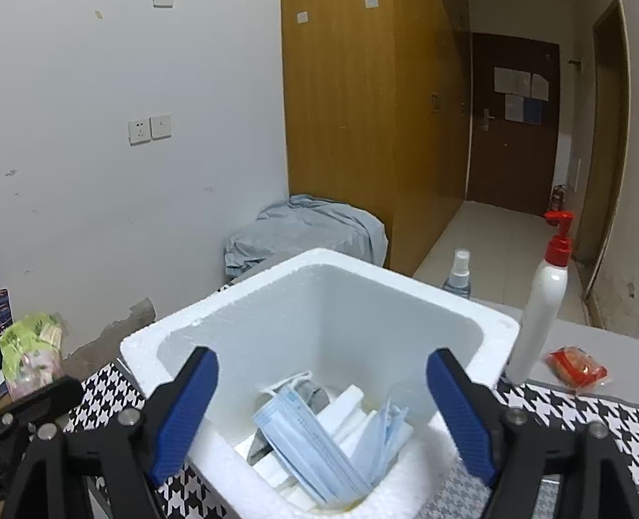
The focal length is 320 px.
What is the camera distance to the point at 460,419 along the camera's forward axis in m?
0.078

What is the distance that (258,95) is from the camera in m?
1.327

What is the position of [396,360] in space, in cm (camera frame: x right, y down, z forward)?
(5.7, 7.5, 22.5)

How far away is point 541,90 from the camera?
247.7 cm

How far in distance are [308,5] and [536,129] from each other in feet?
9.502

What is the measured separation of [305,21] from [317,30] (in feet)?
0.290

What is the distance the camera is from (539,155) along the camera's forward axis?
110.29 inches

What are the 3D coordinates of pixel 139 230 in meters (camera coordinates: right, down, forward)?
(-0.648, -0.109, 1.018)

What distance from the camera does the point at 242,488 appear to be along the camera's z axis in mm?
89

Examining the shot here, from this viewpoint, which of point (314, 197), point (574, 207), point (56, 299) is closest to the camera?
point (56, 299)

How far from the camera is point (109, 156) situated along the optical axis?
846 millimetres

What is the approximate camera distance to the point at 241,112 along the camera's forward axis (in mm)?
1276

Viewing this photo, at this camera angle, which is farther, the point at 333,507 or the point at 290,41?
the point at 290,41

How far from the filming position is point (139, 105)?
0.878 meters

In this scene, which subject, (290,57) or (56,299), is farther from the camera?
(290,57)

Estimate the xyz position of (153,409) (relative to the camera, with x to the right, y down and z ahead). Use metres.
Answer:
(-0.047, 0.042, 0.074)

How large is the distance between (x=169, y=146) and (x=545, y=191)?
3.664 m

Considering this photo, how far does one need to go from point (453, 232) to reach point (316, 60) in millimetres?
1945

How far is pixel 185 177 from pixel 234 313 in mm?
1097

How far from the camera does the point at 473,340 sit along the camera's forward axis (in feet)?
0.558

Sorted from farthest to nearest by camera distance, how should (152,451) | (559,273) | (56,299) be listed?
(56,299), (559,273), (152,451)

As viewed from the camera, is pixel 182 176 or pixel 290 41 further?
pixel 290 41

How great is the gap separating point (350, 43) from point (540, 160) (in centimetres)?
286.2
